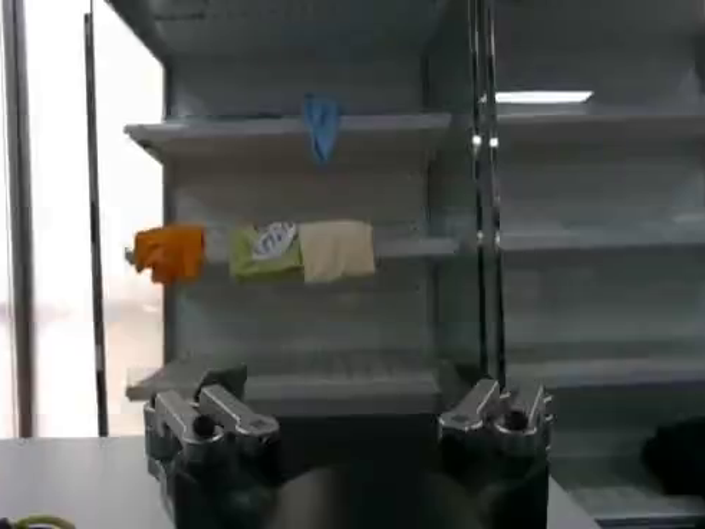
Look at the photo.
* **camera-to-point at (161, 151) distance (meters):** 1.42
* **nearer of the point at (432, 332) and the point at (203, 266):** point at (203, 266)
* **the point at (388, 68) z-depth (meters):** 1.67
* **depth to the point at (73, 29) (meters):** 1.86
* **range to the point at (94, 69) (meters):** 1.14
